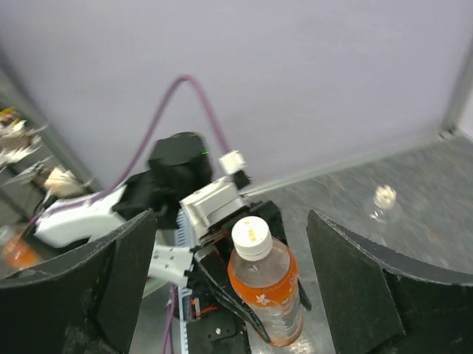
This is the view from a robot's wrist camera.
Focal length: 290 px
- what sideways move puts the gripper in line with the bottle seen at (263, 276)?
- Compared with the fingertips, the bottle seen at (263, 276) sits off to the side by 2.5 centimetres to the right.
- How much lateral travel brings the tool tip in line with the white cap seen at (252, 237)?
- To be in line with the white cap seen at (252, 237), the fingertips should slide 1.5 centimetres to the right.
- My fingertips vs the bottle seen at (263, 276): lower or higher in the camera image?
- In the camera image, the fingertips appear higher than the bottle seen at (263, 276).
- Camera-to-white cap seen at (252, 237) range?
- Looking through the camera, the white cap seen at (252, 237) is about 21.8 centimetres away.
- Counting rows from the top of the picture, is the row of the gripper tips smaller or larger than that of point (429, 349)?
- The row number is smaller for the gripper tips.
